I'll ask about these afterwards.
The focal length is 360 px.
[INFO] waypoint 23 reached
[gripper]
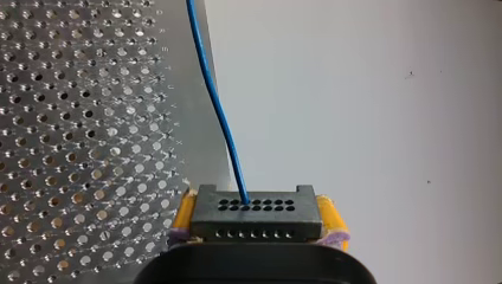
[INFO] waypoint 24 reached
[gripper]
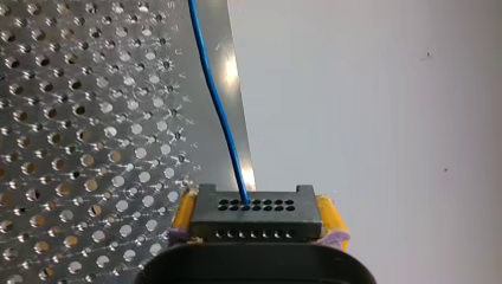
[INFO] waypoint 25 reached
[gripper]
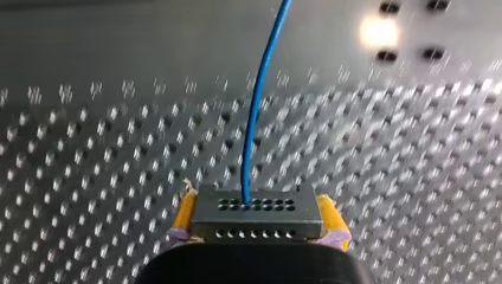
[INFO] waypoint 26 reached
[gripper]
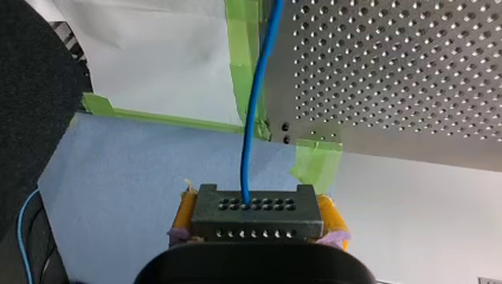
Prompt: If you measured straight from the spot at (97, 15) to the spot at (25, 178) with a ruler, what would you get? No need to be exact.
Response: 26 cm

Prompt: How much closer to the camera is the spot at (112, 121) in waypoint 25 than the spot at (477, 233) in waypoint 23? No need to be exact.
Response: 25 cm

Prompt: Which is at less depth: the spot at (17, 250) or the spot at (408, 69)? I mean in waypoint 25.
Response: the spot at (408, 69)

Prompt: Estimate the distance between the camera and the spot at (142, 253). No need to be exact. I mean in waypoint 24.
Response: 29 cm

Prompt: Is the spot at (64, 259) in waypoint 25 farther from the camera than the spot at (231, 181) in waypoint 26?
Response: no

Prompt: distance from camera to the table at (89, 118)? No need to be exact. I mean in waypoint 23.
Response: 35 cm

